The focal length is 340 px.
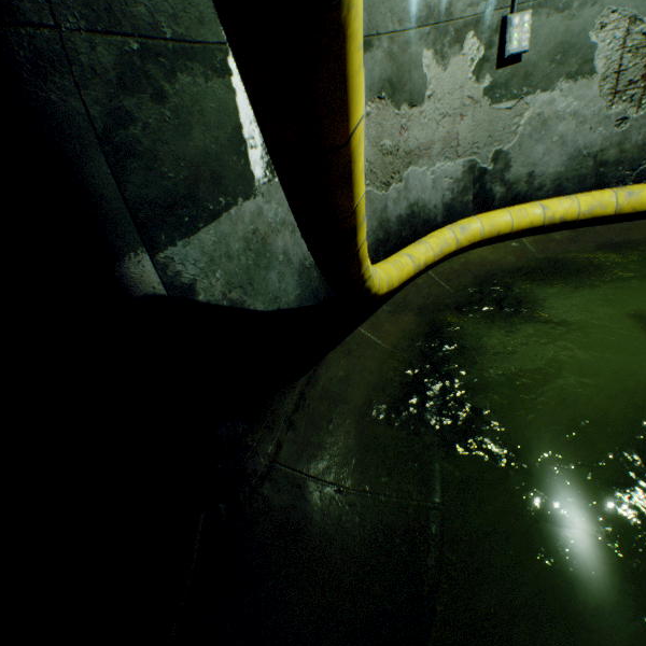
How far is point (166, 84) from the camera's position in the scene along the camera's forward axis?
74.6 inches

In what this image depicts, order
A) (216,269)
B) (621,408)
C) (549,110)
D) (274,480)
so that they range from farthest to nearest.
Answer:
(549,110) > (621,408) > (274,480) > (216,269)

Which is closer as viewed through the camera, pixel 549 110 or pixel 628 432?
pixel 628 432

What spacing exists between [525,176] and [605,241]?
1484 mm

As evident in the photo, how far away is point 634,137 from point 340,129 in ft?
19.3

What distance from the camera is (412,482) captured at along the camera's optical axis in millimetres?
2745

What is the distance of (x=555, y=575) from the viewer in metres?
2.20

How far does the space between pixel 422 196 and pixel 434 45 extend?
5.56 ft

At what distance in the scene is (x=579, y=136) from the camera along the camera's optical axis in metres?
4.87

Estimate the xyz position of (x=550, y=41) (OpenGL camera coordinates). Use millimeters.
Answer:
(2824, 3490, -4282)

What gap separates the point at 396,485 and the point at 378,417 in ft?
2.23

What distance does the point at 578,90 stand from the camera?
4582 millimetres

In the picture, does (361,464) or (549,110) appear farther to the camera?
(549,110)

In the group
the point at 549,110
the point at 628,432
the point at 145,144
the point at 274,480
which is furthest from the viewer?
the point at 549,110

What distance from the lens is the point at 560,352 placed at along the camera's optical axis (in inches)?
148

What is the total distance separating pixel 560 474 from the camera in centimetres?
270

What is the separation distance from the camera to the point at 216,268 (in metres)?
2.40

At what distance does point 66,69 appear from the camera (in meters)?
1.38

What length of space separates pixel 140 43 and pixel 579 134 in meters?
5.66

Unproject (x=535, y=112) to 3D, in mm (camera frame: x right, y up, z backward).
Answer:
(2906, 2875, -4721)

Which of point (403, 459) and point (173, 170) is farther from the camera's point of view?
point (403, 459)

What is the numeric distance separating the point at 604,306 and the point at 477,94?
3.14 meters

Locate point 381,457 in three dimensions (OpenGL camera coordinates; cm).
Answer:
(50, -115, -296)
